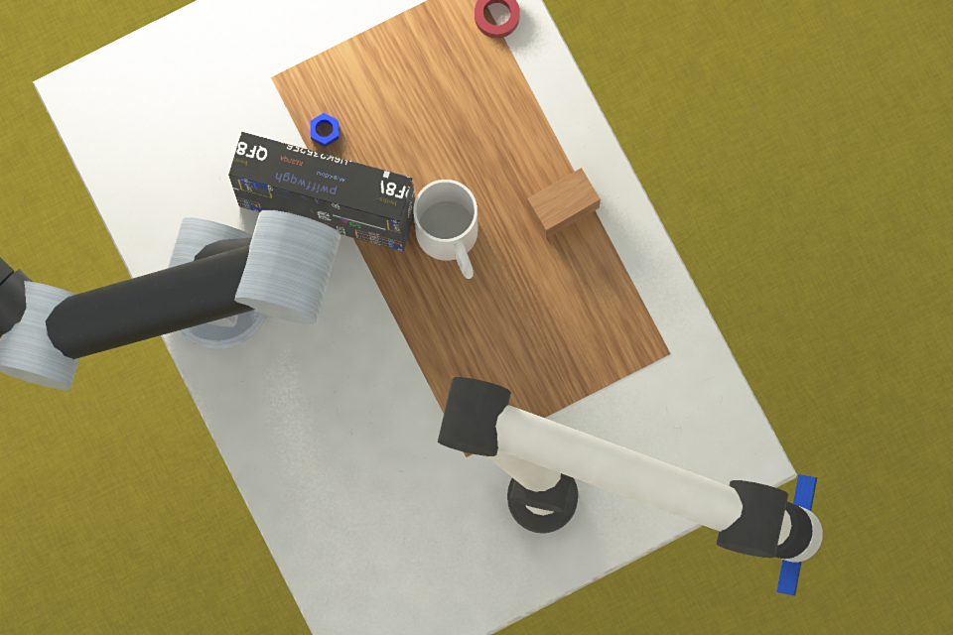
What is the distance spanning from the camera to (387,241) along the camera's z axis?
417.0cm

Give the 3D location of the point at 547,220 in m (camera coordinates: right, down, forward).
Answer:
(0.080, -0.110, 4.160)

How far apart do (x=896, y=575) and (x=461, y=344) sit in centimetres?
96.3

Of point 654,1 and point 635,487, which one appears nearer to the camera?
point 635,487

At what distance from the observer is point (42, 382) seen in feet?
13.244

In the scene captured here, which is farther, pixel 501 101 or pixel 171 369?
pixel 171 369

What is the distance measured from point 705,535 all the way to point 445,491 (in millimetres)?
824

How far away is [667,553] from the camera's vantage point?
4895 millimetres

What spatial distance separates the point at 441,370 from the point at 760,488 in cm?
59.5

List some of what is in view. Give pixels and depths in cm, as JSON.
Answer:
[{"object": "box", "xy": [324, 190], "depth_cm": 404.5}, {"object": "nut", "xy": [319, 121], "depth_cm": 421.6}]

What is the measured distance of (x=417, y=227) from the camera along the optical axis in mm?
4113

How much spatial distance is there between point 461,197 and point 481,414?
57.7 cm

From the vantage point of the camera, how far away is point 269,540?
13.601 ft

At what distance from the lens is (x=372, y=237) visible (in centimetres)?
417.1

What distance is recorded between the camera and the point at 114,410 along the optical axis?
4935 millimetres

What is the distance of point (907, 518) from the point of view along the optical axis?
4901 millimetres

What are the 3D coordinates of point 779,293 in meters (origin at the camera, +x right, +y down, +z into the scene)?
(0.410, -0.033, 4.958)

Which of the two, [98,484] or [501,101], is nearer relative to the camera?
[501,101]
